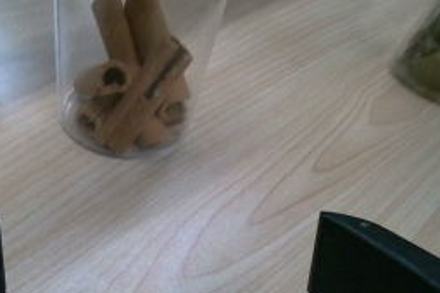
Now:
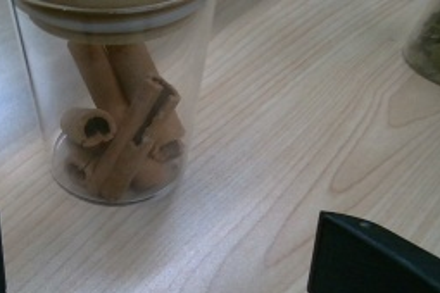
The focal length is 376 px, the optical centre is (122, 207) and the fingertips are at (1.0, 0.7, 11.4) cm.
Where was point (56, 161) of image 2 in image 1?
[66, 115]
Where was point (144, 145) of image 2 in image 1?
[154, 100]
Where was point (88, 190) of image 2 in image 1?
[96, 141]
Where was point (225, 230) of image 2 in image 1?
[217, 190]
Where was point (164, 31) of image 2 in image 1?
out of view
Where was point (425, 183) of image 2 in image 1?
[396, 173]
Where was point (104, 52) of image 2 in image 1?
[123, 14]
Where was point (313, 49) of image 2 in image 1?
[310, 51]
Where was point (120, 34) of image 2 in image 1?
out of view
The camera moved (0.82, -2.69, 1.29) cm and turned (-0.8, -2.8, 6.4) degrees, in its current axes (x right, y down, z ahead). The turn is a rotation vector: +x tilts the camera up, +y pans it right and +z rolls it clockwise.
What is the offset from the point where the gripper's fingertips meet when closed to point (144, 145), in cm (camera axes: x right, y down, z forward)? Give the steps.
In image 1: (154, 100)
Lens distortion: small
Corrected for the turn = (154, 100) rotated by (0.8, 2.8, -6.4) degrees = (160, 90)
Disparity in y = 90 - 145 = -55 px
Pixels from centre = 90 - 207 = -117 px
Depth = (focal length * move down - pixels from centre * move ahead) / disparity = (376 * (-2.69) - (-117) * 1.29) / (-55) = (-1011.44 - (-150.93)) / (-55) = -860.51 / (-55) = 15.6 cm
Right of the camera = (x - centre x) * depth / focal length = (144 - 122) * 15.6 / 376 = 0.9 cm
Down from the camera = (y - centre y) * depth / focal length = (145 - 207) * 15.6 / 376 = -2.6 cm
From the fingertips = (right, down, depth) - fingertips = (0.9, -2.6, 15.6) - (1.0, 0.7, 11.4) = (-0.1, -3.3, 4.2) cm
Between the fingers? no
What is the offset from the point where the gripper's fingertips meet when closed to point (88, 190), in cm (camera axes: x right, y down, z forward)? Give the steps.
In image 1: (96, 141)
Lens distortion: small
Corrected for the turn = (96, 141) rotated by (0.8, 2.8, -6.4) degrees = (107, 138)
Disparity in y = 138 - 190 = -52 px
Pixels from centre = 138 - 207 = -69 px
Depth = (focal length * move down - pixels from centre * move ahead) / disparity = (376 * (-2.69) - (-69) * 1.29) / (-52) = (-1011.44 - (-89.01)) / (-52) = -922.43 / (-52) = 17.7 cm
Right of the camera = (x - centre x) * depth / focal length = (88 - 122) * 17.7 / 376 = -1.6 cm
Down from the camera = (y - centre y) * depth / focal length = (190 - 207) * 17.7 / 376 = -0.8 cm
From the fingertips = (right, down, depth) - fingertips = (-1.6, -0.8, 17.7) - (1.0, 0.7, 11.4) = (-2.6, -1.5, 6.3) cm
Between the fingers? no
